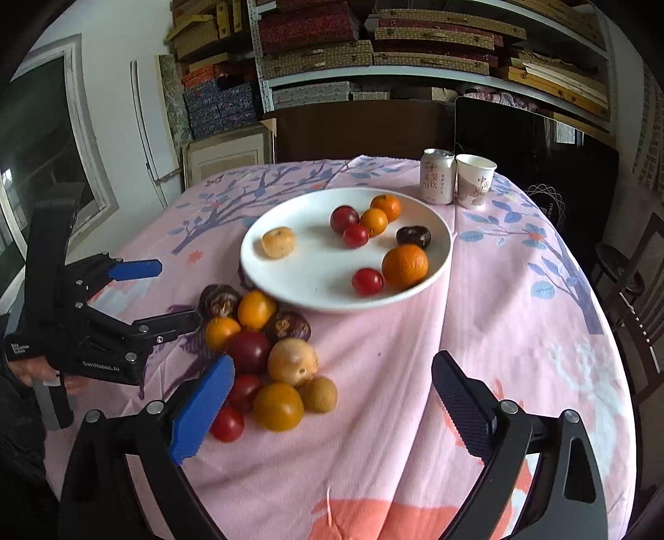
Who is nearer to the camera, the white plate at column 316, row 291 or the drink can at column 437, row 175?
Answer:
The white plate.
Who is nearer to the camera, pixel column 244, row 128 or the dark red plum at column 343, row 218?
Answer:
The dark red plum at column 343, row 218.
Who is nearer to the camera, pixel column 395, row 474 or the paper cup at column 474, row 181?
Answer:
Pixel column 395, row 474.
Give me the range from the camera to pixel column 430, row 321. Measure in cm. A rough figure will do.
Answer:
23 cm.
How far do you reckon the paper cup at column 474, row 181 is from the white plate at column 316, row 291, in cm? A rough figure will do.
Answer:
31 cm.
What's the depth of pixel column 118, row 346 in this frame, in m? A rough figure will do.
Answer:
0.11 m.
